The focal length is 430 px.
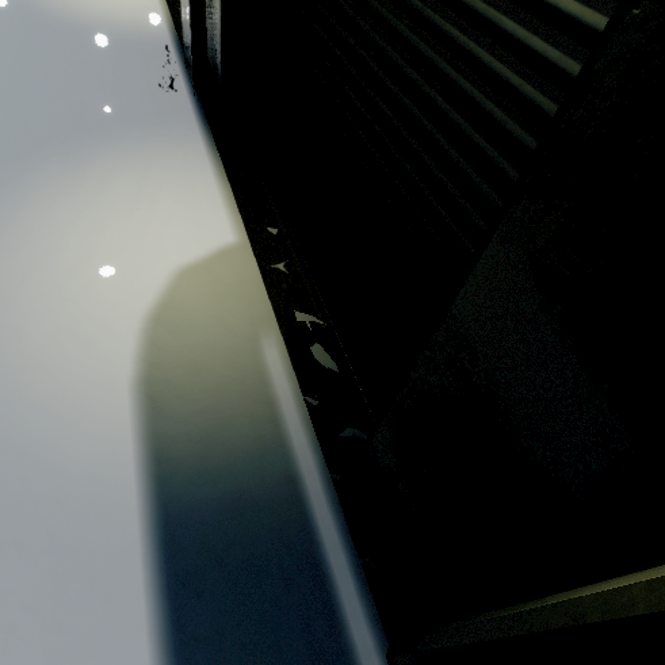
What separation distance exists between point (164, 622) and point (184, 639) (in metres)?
0.15

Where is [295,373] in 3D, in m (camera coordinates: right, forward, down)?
(-0.33, 3.76, 0.35)

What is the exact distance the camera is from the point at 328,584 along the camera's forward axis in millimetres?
2700

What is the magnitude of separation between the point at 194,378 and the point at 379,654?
2.18 meters

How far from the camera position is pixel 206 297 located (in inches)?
154

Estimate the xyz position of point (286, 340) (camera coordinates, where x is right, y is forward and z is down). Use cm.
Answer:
(-44, 395, 7)

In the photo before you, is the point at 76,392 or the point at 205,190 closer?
the point at 76,392

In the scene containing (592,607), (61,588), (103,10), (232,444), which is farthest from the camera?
(103,10)

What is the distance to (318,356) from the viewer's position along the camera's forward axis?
12.8ft

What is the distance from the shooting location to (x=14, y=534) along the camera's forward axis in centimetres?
252

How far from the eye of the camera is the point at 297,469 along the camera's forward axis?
310 cm

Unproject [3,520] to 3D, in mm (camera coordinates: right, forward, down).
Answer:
(-1980, 2546, 1122)

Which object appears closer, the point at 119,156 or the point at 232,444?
the point at 232,444

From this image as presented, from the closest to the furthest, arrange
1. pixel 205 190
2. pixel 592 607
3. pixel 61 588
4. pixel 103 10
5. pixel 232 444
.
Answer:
pixel 592 607, pixel 61 588, pixel 232 444, pixel 205 190, pixel 103 10

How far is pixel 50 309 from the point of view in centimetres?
350

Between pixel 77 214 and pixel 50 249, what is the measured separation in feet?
1.82

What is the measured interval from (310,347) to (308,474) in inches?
48.6

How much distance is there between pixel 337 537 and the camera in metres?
2.88

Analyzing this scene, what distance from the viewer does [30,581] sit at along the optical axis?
94.5 inches

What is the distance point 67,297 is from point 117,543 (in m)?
2.11

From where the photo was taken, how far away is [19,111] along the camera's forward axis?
515cm

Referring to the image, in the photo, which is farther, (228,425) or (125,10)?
(125,10)

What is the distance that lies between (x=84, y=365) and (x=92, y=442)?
65cm
